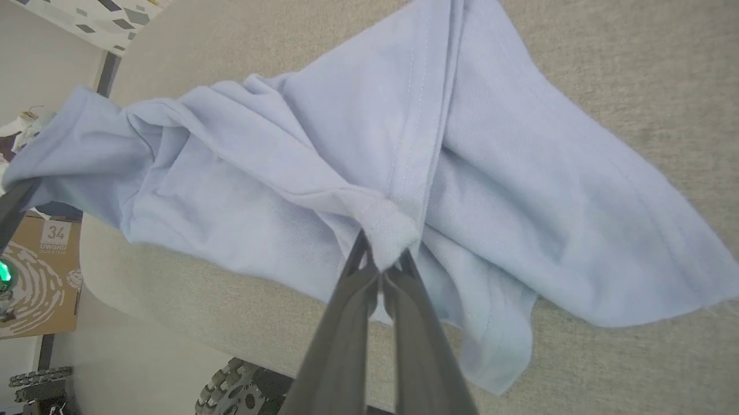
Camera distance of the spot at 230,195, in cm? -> 20.5
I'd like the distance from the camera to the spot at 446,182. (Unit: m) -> 0.127
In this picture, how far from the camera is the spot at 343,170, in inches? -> 5.8
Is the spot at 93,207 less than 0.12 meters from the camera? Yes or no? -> No.
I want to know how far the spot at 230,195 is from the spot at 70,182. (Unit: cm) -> 19.6
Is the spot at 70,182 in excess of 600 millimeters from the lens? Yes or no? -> No.
